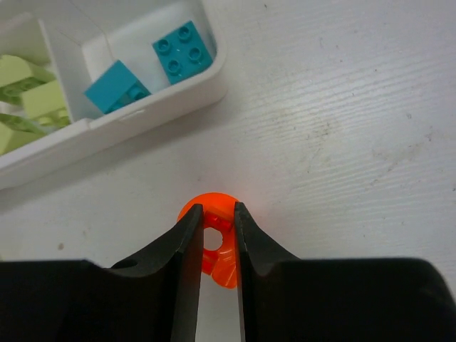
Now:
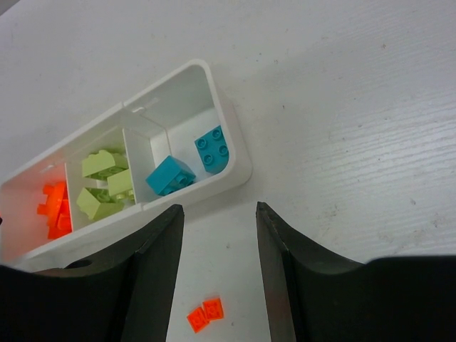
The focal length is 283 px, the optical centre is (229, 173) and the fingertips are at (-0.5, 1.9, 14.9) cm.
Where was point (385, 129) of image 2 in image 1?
[384, 35]
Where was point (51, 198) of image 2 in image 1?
out of view
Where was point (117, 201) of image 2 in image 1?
[37, 130]
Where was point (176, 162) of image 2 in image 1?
[128, 71]
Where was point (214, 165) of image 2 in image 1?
[182, 75]
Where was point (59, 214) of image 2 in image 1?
out of view
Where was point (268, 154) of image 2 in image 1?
[248, 65]
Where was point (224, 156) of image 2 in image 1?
[195, 62]
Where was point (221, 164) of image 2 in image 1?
[192, 74]
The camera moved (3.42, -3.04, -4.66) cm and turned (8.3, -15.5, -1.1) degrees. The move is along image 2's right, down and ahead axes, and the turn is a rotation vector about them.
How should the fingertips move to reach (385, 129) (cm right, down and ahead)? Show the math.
In image 1: (384, 35)
Lens distortion: small
Without the rotation = (384, 35) rotated by (-8.3, 15.5, 1.1) degrees = (491, 64)
Disparity in x = 491 - 385 = 106 px
Pixels from centre = 491 - 229 = 262 px
Depth = (focal length * move right - pixels from centre * move ahead) / disparity = (283 * 3.42 - 262 * (-4.66)) / 106 = (967.86 - (-1220.92)) / 106 = 2188.78 / 106 = 20.6 cm
Right of the camera ~ 11.5 cm
Down from the camera ~ -3.2 cm
From the fingertips = (right, down, depth) - fingertips = (11.5, -3.2, 20.6) - (-0.5, 1.9, 14.9) = (12.0, -5.1, 5.7) cm
Between the fingers? no
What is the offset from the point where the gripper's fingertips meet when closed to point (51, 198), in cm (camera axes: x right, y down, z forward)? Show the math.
In image 1: out of view, so can't triangulate
Depth ~ 32.0 cm
Right of the camera ~ -20.4 cm
Down from the camera ~ 2.9 cm
From the fingertips = (right, down, depth) - fingertips = (-20.4, 2.9, 32.0) - (-0.5, 1.9, 14.9) = (-19.9, 1.0, 17.1) cm
Between the fingers? no
